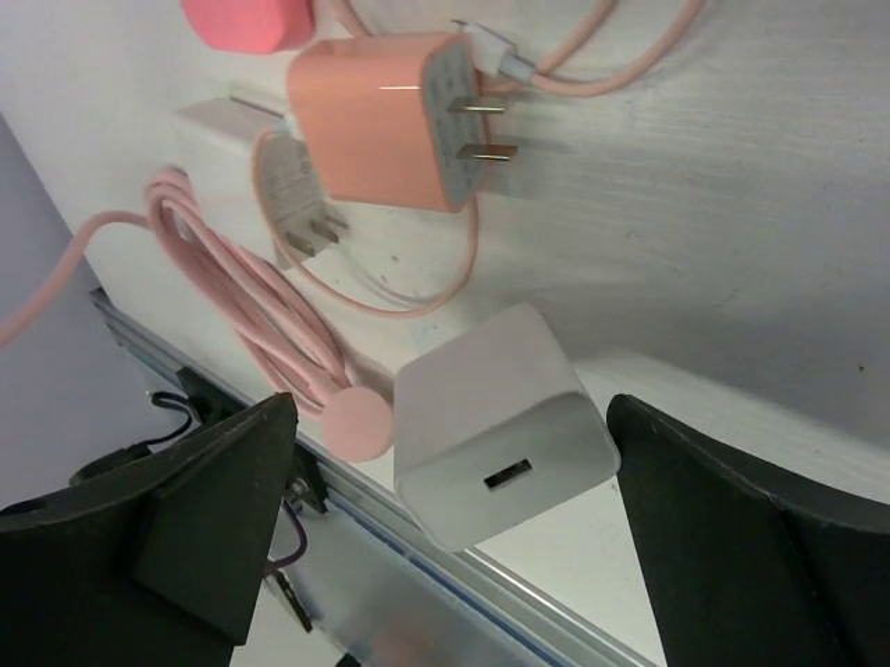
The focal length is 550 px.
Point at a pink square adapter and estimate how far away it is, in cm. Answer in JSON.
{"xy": [391, 111], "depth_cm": 13.0}
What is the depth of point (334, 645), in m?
0.804
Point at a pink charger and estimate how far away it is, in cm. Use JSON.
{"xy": [245, 27], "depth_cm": 17.7}
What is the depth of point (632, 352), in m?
0.167
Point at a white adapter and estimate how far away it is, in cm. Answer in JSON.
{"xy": [502, 438], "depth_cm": 12.7}
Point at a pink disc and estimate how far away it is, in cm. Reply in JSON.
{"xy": [356, 417], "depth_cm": 27.1}
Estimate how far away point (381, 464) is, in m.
0.340
